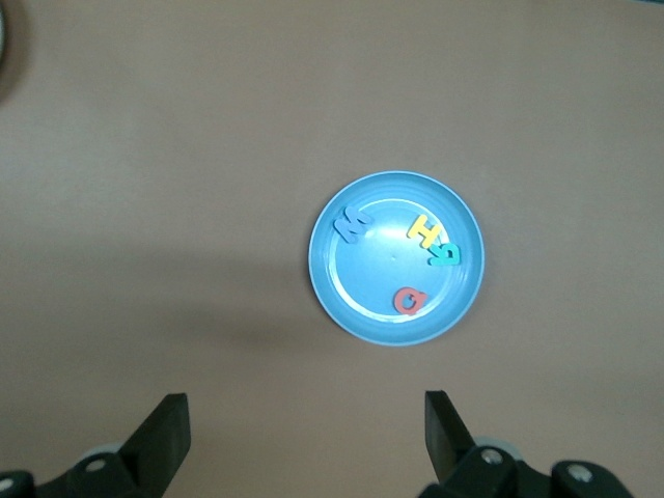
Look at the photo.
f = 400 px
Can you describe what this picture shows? A round blue plate holding a few colourful letters sits on a plain brownish-grey surface, with two black gripper fingers at the bottom edge.
Q: distance between the flat uppercase letters seen at column 447, row 255 and the surface at column 389, row 138? Answer in cm. Number only. 15.4
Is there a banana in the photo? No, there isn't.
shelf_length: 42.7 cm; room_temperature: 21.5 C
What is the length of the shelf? 42.7 cm
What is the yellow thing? It is a letter H.
